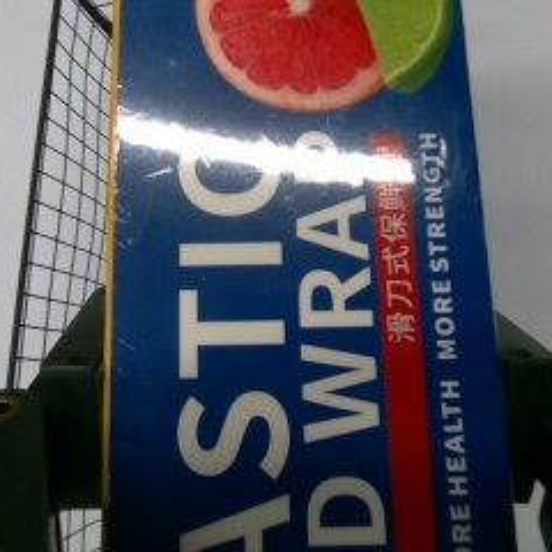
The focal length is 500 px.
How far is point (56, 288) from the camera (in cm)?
28.7
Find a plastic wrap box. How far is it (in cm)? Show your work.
Location: (288, 286)
Edges: (113, 276), (486, 276)
Size in pixels = 486 - 113 = 373 px
Real size ≈ 4.4 cm
Distance from the camera = focal length · real size / size in pixels = 500 · 4.4 / 373 = 5.9 cm
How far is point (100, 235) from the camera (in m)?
0.283
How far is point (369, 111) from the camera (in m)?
0.063
